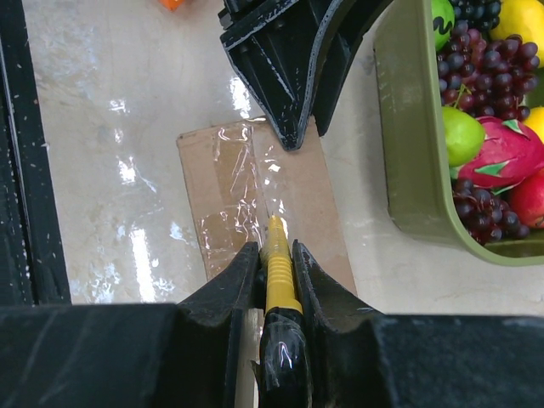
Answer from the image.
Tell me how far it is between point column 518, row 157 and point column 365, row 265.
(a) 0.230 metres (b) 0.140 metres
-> (a) 0.230 metres
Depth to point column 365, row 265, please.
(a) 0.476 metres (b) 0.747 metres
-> (a) 0.476 metres
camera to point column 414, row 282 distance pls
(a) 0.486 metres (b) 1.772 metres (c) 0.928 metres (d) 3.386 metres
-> (a) 0.486 metres
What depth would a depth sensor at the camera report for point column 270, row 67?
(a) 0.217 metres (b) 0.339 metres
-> (a) 0.217 metres
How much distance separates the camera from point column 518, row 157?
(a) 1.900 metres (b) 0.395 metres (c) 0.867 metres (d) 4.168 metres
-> (b) 0.395 metres
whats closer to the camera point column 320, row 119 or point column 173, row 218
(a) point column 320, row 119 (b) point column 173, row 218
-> (a) point column 320, row 119
